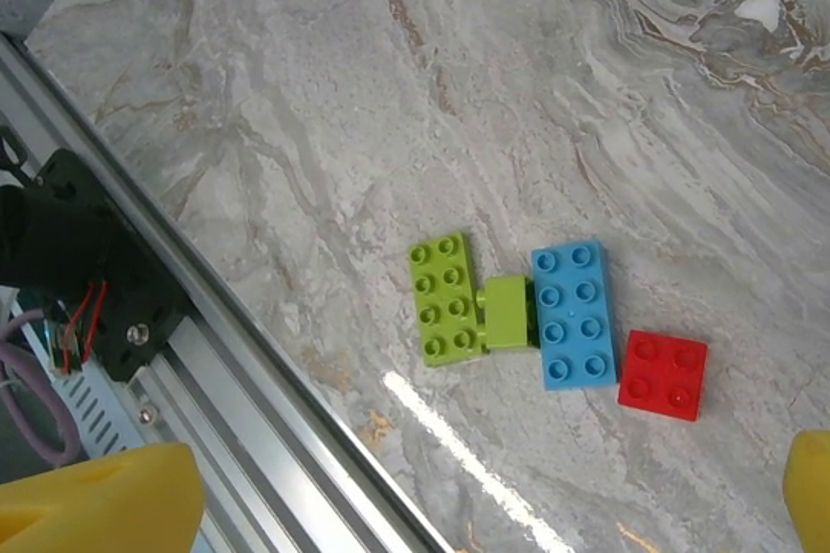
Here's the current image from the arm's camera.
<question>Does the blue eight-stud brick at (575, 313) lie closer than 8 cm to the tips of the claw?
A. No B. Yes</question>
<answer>A. No</answer>
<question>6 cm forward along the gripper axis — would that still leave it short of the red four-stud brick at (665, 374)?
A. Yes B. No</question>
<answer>A. Yes</answer>
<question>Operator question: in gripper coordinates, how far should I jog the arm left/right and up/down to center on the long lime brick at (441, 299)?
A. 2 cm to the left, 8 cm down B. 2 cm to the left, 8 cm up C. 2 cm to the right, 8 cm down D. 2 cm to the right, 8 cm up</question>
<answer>A. 2 cm to the left, 8 cm down</answer>
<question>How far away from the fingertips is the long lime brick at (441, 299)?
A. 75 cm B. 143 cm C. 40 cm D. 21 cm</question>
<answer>D. 21 cm</answer>
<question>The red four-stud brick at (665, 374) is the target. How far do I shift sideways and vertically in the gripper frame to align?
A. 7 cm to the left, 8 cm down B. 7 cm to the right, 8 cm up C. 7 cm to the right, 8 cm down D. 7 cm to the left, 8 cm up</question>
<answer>C. 7 cm to the right, 8 cm down</answer>
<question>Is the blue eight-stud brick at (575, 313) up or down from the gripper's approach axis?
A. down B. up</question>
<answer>A. down</answer>
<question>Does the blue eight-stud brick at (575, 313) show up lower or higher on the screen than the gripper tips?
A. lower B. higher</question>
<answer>B. higher</answer>
